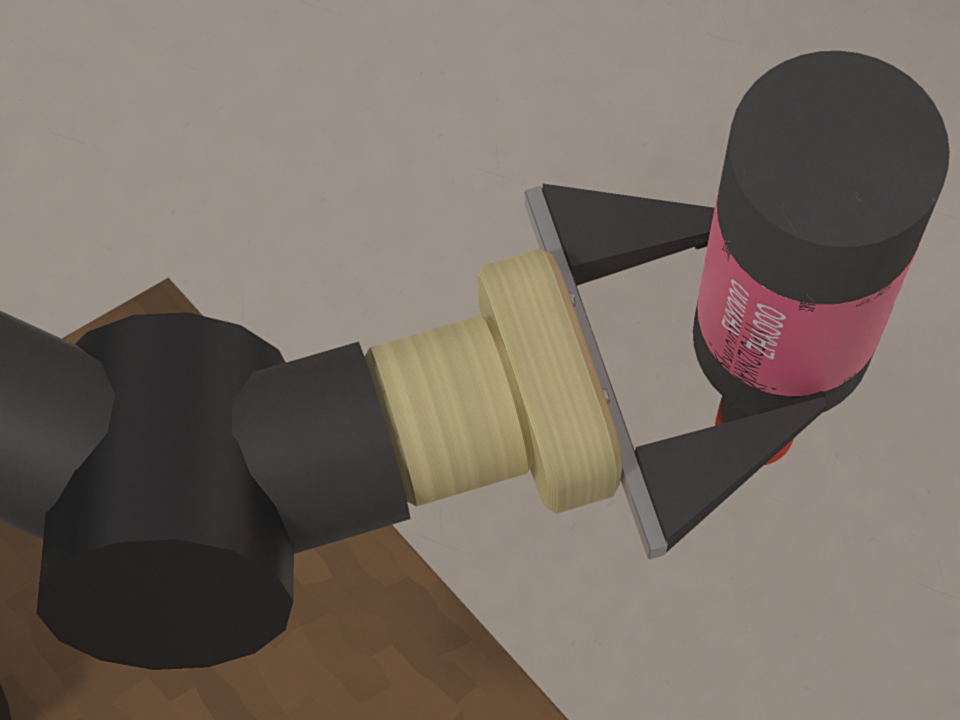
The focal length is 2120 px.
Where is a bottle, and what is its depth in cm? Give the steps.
Pixel: (814, 228)
Edge pixels: (712, 224), (911, 263)
Size in pixels = √((911 - 712)² + (263 - 224)²) = 203 px
True size ≈ 5.8 cm
Distance = focal length × true size / size in pixels = 2120 × 5.8 / 203 = 60.6 cm
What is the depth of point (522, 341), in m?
0.656
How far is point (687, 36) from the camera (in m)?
2.414
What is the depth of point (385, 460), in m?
0.646
